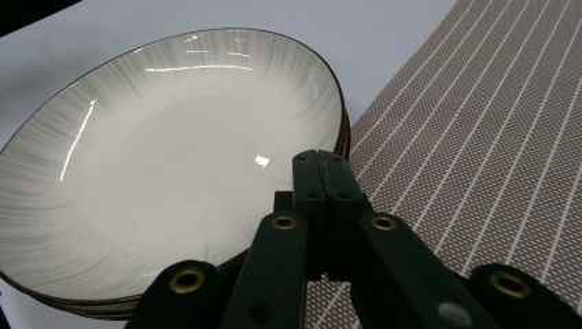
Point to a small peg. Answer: I can't tell, because I don't see any small peg.
How far is the point at (55, 143) from where the picture was taken? Roughly is fine. Answer: 19 centimetres
What's the depth of the brown-and-white striped placemat at (481, 137) in this frame? Roughly is fine. Answer: 17 centimetres
